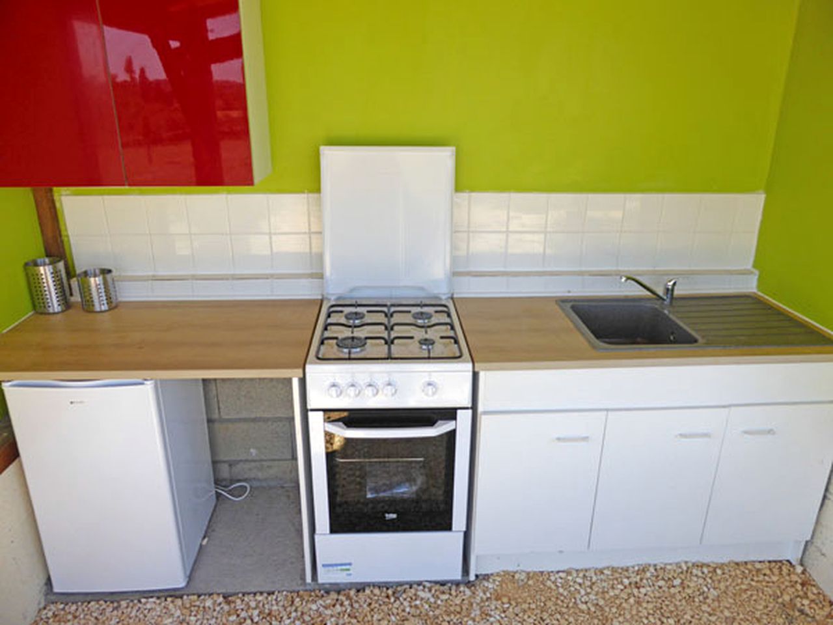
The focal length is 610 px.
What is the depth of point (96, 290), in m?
2.38
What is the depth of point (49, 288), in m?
2.34
